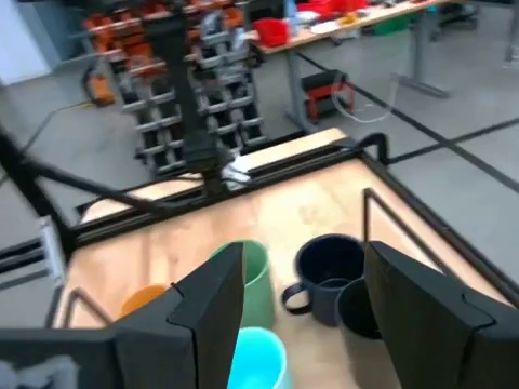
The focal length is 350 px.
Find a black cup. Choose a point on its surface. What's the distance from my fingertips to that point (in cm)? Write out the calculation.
Where the fingertips would meet: at (304, 255), depth ≈ 10.9 cm
Black cup: at (330, 255), depth ≈ 51.1 cm
Forward = object depth - fingertip depth = 51.1 - 10.9 = 40.2 cm
Right of the fingertips ≈ 7.7 cm
Down from the fingertips ≈ 6.8 cm
Straight-line distance = √(forward² + right² + down²) = √(40.2² + 7.7² + 6.8²) = 41.5 cm
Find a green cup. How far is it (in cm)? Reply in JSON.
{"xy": [258, 303], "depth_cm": 44.0}
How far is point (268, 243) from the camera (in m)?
0.705
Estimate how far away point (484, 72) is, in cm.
308.1
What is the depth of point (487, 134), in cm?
232.6
